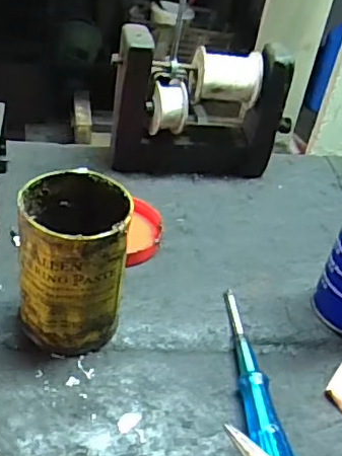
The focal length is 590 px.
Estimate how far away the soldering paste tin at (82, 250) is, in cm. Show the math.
Edge pixels: (75, 168), (75, 355)
Physical span ≈ 13.4 cm
Apparent span = 355 − 168 = 187 px
Depth = focal length × physical span ÷ apparent span = 590 × 13.4 ÷ 187 = 42.3 cm
